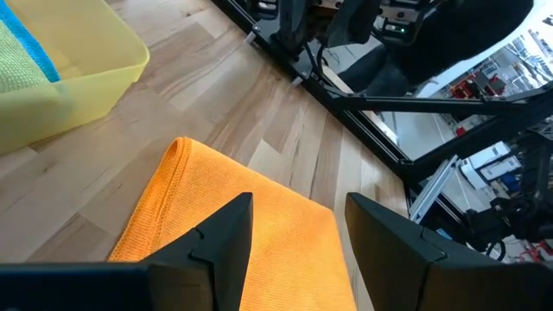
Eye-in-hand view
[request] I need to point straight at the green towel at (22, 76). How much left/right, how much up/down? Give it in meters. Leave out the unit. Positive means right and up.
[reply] -0.142, 0.046
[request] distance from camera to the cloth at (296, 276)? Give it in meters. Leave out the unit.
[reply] 0.272
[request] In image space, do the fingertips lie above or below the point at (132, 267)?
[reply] above
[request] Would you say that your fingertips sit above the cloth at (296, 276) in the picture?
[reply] yes
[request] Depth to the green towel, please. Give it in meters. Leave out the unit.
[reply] 0.143
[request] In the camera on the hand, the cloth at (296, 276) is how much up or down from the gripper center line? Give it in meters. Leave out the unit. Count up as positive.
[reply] -0.145
